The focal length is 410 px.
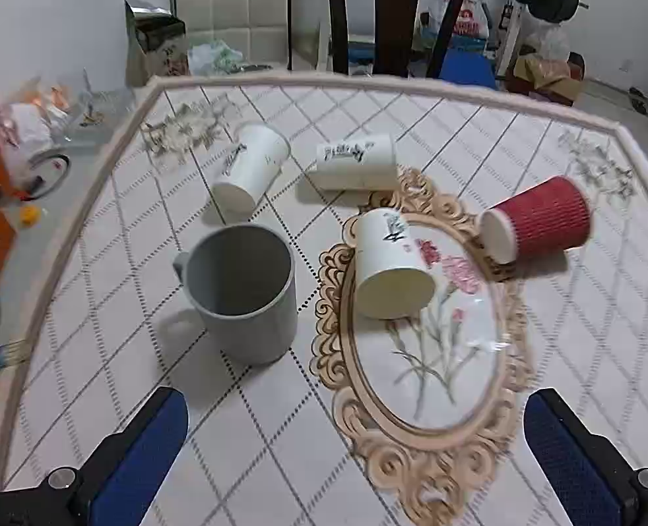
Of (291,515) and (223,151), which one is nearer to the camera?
(291,515)

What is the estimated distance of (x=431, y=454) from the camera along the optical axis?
1.018ft

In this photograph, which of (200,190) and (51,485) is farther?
(200,190)

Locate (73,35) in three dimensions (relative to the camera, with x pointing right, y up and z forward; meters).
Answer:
(-0.588, 0.526, 0.701)

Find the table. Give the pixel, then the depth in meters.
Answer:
(588, 354), 0.359 meters

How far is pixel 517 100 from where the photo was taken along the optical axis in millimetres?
638

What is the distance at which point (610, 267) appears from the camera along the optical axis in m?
0.427

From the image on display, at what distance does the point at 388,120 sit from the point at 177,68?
75.6 cm

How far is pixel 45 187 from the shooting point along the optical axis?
0.509m

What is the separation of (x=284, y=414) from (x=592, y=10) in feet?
9.318

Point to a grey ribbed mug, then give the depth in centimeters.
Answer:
(245, 292), 34.7 centimeters

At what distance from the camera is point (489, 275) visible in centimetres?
41.8

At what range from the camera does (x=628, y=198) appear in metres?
0.508

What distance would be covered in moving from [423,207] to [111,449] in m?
0.442

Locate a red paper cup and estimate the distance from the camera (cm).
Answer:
(540, 219), 38.1 cm

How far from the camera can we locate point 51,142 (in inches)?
21.80

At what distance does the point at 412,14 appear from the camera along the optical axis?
1.071 metres

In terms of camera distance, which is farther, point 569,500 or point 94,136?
point 94,136

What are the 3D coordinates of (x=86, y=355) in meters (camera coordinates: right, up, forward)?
(-0.244, -0.091, 0.358)

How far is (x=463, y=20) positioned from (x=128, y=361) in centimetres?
208.1
